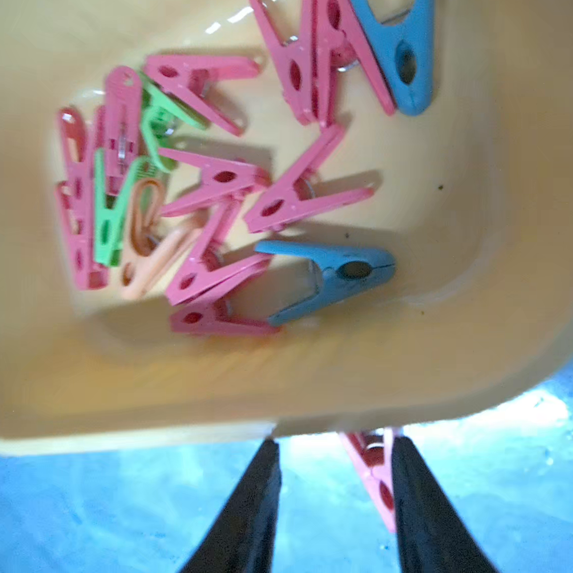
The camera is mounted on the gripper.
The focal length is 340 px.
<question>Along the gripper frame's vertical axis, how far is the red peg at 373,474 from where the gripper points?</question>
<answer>Down 44 millimetres</answer>
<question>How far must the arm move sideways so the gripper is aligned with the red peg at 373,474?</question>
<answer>Right 20 millimetres</answer>
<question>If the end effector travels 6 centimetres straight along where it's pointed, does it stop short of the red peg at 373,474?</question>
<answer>No</answer>
